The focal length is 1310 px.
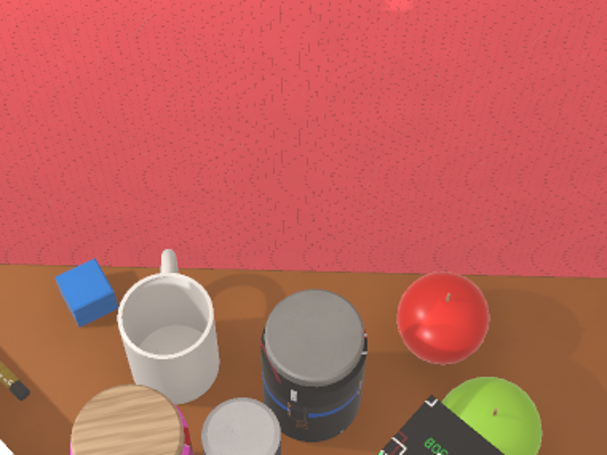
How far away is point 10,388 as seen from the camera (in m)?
1.039

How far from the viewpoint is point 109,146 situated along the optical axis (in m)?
1.430

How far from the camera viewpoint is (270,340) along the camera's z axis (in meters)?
0.927

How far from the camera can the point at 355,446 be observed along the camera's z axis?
1.027 meters

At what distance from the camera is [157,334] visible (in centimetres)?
106.6

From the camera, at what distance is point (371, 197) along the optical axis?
4.964 feet

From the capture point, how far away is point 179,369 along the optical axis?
98.1cm
